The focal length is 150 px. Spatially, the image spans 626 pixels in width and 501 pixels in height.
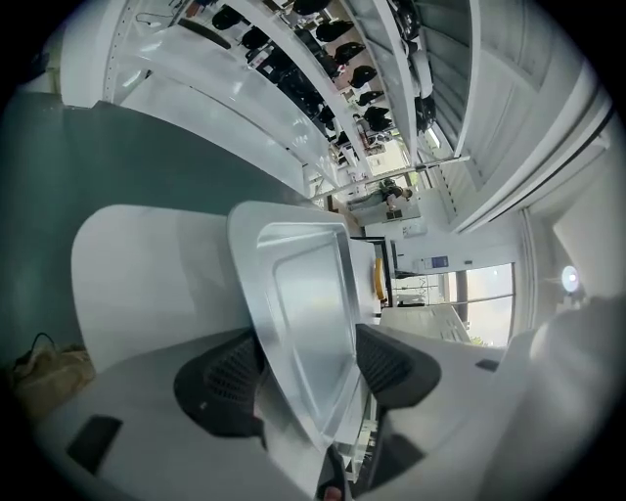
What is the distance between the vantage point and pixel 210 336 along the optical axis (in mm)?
77

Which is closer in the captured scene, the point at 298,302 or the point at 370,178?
the point at 298,302

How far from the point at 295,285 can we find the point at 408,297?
4.50 meters

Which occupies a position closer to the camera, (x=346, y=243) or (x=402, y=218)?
(x=346, y=243)

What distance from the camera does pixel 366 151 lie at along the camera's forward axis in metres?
1.23

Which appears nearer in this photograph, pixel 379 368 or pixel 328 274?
pixel 379 368

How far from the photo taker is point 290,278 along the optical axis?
15.2 cm

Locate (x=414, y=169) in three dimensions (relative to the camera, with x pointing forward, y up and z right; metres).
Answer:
(1.143, 0.805, 0.987)

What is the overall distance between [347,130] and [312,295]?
115.2 centimetres

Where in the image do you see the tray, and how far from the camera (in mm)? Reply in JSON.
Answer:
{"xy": [308, 312], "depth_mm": 170}

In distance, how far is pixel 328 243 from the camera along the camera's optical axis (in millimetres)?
239

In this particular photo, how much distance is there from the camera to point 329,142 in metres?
1.54

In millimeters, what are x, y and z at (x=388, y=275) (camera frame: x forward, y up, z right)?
(1418, -229, 798)

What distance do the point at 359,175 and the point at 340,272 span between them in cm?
527.6

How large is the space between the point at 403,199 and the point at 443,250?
1813 millimetres

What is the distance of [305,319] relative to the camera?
16.3cm

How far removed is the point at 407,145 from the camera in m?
1.00

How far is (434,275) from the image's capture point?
3.37 meters
